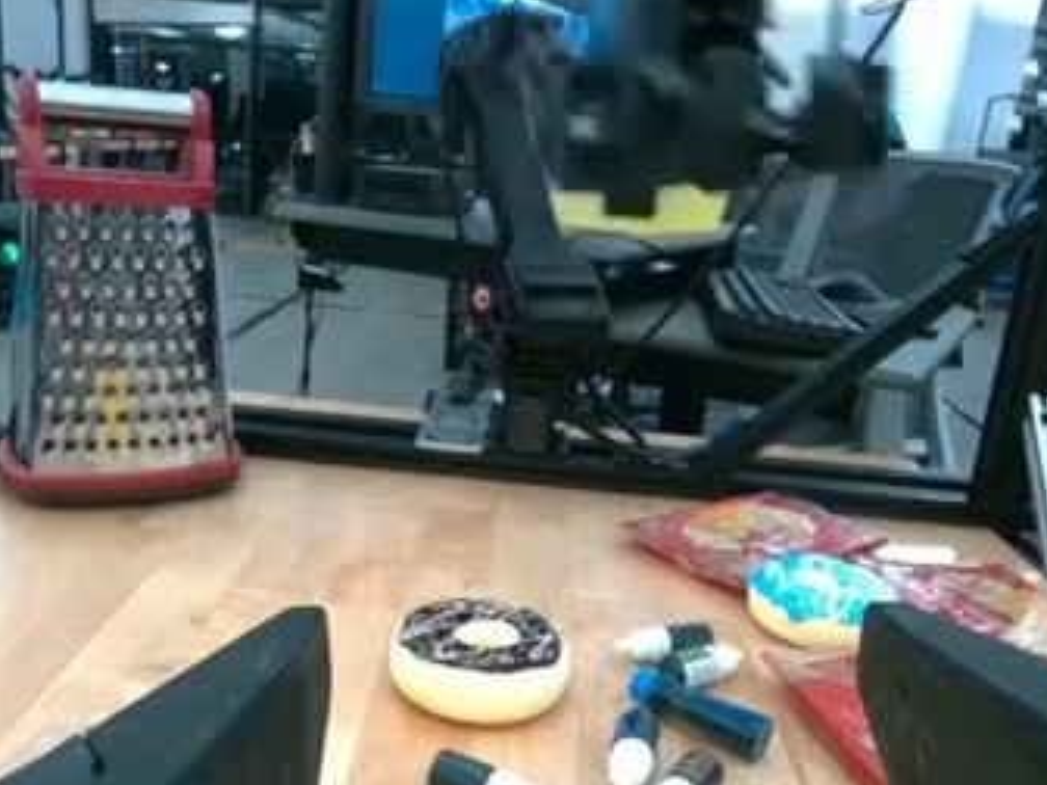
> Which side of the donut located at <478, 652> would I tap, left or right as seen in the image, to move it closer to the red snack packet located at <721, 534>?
left
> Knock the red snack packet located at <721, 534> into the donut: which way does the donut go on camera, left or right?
left
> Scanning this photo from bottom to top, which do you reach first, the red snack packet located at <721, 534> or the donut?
the donut
